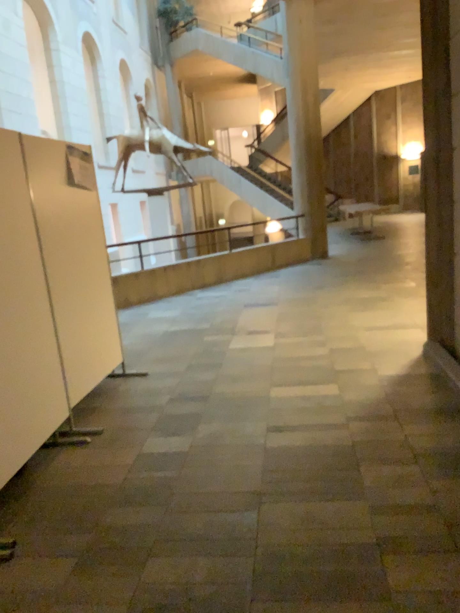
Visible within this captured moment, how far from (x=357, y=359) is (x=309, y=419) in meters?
1.17

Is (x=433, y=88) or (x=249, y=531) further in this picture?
(x=433, y=88)

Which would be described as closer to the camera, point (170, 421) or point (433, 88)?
point (170, 421)

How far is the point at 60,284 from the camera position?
343cm

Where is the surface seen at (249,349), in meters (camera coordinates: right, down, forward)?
(0.17, 0.43, 4.90)

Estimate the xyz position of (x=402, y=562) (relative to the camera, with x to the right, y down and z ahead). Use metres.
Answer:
(0.67, 1.00, 2.01)

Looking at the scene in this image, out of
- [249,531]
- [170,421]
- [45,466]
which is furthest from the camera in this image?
[170,421]

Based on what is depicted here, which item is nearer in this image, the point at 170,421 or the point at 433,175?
the point at 170,421

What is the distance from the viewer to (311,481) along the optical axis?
8.57 feet

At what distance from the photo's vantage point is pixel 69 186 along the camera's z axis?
3730 mm

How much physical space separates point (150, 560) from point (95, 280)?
244 cm

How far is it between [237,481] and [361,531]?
71 cm

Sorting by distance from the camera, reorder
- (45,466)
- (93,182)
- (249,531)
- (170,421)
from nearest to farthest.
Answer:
(249,531), (45,466), (170,421), (93,182)

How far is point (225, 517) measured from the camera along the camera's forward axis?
239 centimetres

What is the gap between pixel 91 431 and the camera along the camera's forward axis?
11.2 feet

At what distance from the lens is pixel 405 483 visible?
2508 millimetres

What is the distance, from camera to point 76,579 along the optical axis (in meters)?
2.08

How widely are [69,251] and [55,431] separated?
124cm

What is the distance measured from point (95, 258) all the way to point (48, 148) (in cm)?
100

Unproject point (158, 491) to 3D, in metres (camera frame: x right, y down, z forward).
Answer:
(-0.38, 0.96, 2.66)

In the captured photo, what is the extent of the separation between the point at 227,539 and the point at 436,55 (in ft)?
12.0

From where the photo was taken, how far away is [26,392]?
2.88 metres

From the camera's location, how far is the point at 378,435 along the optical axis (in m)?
3.00
